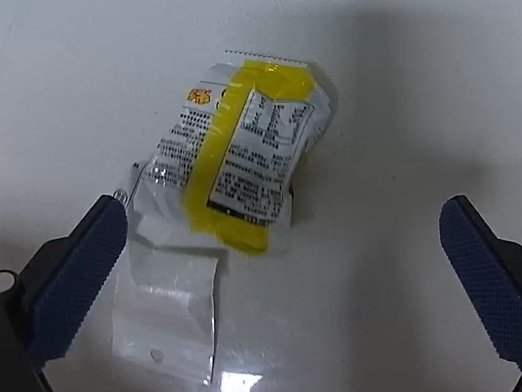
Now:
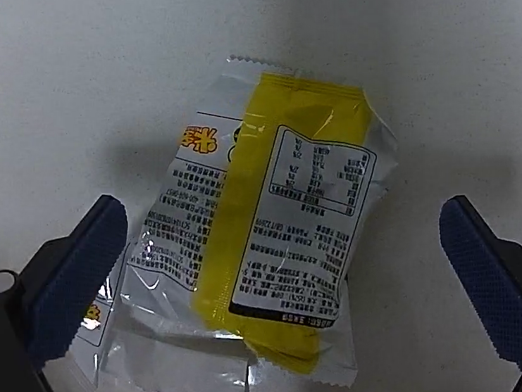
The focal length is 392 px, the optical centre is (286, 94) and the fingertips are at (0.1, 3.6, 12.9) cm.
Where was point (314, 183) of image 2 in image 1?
[272, 125]
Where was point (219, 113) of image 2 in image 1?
[214, 82]
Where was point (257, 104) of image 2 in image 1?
[239, 77]
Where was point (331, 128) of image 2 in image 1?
[286, 92]
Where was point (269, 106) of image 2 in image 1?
[247, 78]
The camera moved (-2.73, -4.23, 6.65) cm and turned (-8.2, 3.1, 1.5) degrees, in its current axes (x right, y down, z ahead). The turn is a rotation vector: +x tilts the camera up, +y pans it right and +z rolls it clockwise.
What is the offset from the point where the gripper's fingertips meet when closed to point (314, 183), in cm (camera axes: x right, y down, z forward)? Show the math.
Same point in image 1: (272, 125)
Lens distortion: small
With the camera's turn undone = (272, 125) rotated by (8.2, -3.1, -1.5) degrees = (251, 69)
Parallax in y = 69 - 183 = -114 px
Pixels from centre = 69 - 94 = -25 px
Depth = (focal length · move down - pixels from centre · move ahead) / parallax = (392 · (-4.23) - (-25) · 6.65) / (-114) = (-1658.16 - (-166.25)) / (-114) = -1491.91 / (-114) = 13.1 cm
Right of the camera = (x - centre x) · depth / focal length = (314 - 286) · 13.1 / 392 = 0.9 cm
Down from the camera = (y - centre y) · depth / focal length = (183 - 94) · 13.1 / 392 = 3.0 cm
Offset = (right, down, depth) - fingertips = (0.9, 3.0, 13.1) - (0.1, 3.6, 12.9) = (0.8, -0.6, 0.2) cm
Is that point where the fingertips would close? yes
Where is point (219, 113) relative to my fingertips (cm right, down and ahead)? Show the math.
Same point in image 1: (214, 82)
Lens distortion: small
With the camera's turn undone = (214, 82) rotated by (8.2, -3.1, -1.5) degrees = (190, 27)
Parallax in y = 27 - 113 = -86 px
Pixels from centre = 27 - 94 = -67 px
Depth = (focal length · move down - pixels from centre · move ahead) / parallax = (392 · (-4.23) - (-67) · 6.65) / (-86) = (-1658.16 - (-445.55)) / (-86) = -1212.61 / (-86) = 14.1 cm
Right of the camera = (x - centre x) · depth / focal length = (219 - 286) · 14.1 / 392 = -2.4 cm
Down from the camera = (y - centre y) · depth / focal length = (113 - 94) · 14.1 / 392 = 0.7 cm
Offset = (right, down, depth) - fingertips = (-2.4, 0.7, 14.1) - (0.1, 3.6, 12.9) = (-2.5, -2.9, 1.2) cm
Is that point where the fingertips would close? no
